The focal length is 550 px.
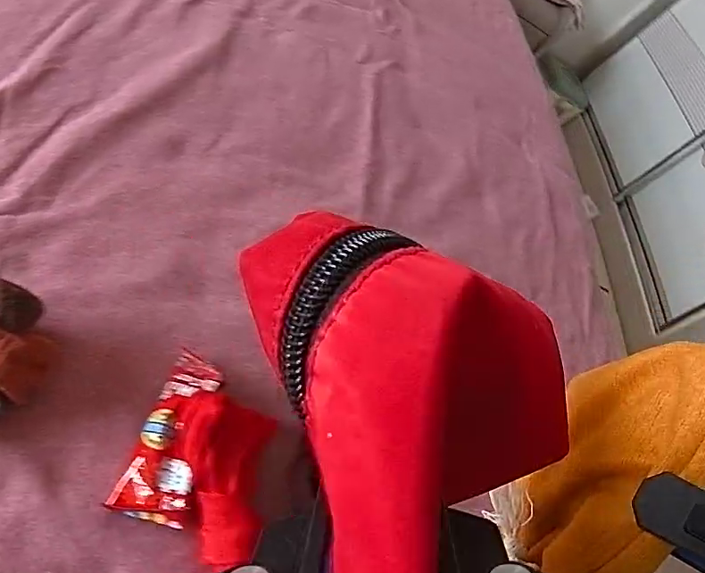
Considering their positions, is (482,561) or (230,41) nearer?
(482,561)

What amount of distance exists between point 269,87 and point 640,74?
1845 millimetres

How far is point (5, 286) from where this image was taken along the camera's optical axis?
24.6 centimetres

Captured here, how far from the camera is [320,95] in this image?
1.726 ft

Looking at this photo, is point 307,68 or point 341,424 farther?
point 307,68

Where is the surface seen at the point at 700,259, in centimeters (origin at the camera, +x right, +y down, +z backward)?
(106.6, -10.8, -145.1)

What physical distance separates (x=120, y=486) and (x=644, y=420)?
0.847ft

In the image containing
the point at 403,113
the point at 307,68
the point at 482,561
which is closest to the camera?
the point at 482,561

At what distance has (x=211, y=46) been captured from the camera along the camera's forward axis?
487mm

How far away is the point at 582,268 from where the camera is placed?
0.630 m

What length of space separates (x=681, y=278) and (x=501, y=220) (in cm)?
126.6

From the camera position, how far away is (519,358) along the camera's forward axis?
113mm

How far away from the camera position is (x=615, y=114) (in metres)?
1.866

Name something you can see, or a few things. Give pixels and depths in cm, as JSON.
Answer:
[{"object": "red wrapper", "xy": [159, 468], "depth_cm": 27.7}]

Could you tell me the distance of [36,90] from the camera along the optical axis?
0.370 m

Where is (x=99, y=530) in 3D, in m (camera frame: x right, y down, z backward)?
(-0.142, 0.130, -0.258)

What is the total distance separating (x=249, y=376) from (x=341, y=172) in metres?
0.217

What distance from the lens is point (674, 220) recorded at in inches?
61.67
